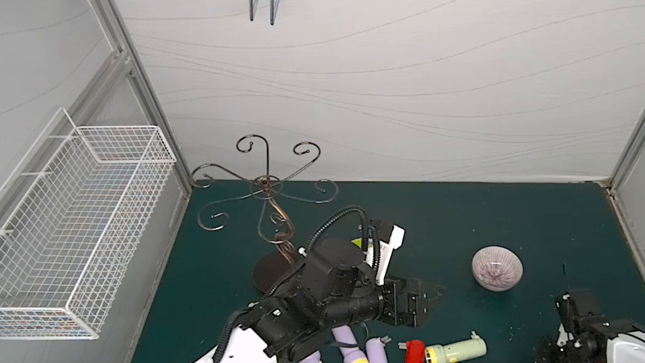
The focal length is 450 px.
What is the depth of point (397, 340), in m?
0.92
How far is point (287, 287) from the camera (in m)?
0.58
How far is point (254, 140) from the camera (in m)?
0.84
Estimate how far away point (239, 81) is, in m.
1.03
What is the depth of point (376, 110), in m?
1.10
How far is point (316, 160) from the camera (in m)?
0.82
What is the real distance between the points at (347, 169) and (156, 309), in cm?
58.0
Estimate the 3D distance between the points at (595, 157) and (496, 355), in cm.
63.6
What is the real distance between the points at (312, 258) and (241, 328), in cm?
11.4
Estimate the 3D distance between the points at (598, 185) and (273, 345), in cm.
107.4
